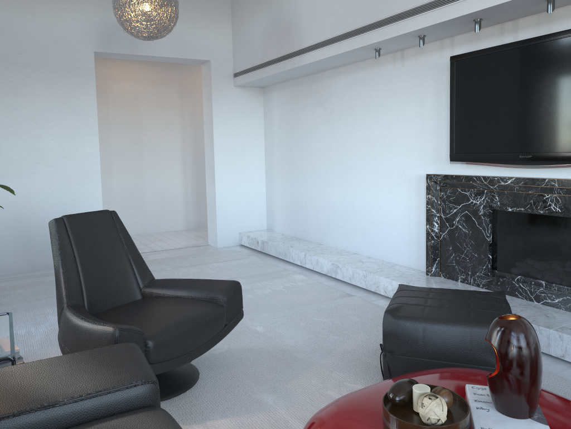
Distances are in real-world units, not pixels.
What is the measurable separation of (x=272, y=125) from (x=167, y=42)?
149 cm

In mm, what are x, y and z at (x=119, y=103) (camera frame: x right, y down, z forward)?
(-2256, -1236, 6719)

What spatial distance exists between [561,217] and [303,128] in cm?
290

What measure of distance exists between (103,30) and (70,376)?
433 cm

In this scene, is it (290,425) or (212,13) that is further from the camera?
(212,13)

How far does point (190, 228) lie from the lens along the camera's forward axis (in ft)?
24.1

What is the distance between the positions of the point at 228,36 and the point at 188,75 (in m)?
1.62

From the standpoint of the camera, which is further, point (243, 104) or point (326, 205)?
point (243, 104)

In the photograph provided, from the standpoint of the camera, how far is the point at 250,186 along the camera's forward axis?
601cm

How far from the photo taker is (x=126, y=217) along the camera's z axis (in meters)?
6.86

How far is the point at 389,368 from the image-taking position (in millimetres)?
2248

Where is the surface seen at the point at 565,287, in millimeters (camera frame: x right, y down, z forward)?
(1642, 546, 2895)

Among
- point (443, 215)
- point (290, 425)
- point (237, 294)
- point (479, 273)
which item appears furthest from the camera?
point (443, 215)

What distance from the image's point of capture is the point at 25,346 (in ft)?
9.55

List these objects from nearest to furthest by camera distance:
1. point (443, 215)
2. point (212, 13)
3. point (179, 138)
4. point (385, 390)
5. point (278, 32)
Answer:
1. point (385, 390)
2. point (443, 215)
3. point (278, 32)
4. point (212, 13)
5. point (179, 138)

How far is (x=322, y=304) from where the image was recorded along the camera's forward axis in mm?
3559

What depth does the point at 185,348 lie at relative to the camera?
7.24ft

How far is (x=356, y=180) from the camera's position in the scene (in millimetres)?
4534

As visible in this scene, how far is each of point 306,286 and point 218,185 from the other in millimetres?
2180

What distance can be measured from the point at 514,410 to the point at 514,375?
11 centimetres

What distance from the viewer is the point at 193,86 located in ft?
23.7

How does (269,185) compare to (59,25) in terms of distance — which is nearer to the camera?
(59,25)

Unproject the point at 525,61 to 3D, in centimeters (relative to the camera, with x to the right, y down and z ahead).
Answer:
(140, -78, 289)
